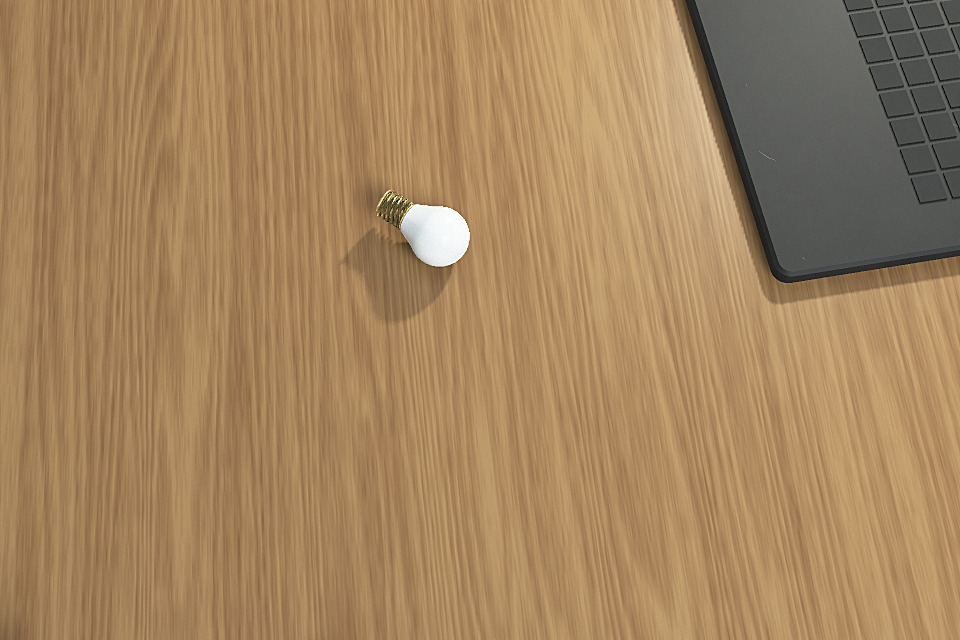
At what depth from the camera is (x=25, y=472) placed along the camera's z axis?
0.667 metres

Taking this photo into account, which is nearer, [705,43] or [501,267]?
[501,267]

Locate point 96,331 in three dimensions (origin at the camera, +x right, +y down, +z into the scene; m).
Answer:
(-0.202, 0.006, 0.701)

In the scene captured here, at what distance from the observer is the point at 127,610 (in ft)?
2.097

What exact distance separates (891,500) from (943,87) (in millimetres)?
251

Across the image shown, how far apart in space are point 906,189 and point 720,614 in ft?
0.863

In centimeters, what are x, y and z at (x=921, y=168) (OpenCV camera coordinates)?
(24.7, -8.5, 74.4)

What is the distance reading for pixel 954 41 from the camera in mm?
783

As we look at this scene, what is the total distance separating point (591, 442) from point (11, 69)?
1.305 feet

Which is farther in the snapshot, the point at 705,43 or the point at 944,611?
the point at 705,43

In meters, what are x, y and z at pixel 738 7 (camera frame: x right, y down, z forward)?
(0.153, -0.185, 0.789)

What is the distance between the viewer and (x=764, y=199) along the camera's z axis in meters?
0.733

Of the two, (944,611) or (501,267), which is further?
(501,267)

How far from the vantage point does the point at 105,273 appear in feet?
2.347

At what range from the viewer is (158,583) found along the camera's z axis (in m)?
0.645

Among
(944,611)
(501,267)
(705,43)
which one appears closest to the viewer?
(944,611)

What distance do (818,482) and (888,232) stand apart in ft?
0.487

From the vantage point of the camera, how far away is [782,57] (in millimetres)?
774

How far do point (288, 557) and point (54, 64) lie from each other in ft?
1.076

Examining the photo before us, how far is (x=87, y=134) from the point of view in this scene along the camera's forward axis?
752 mm

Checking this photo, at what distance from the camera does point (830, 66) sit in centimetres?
77.3

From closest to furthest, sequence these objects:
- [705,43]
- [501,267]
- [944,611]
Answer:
1. [944,611]
2. [501,267]
3. [705,43]

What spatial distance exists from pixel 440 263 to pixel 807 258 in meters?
0.198
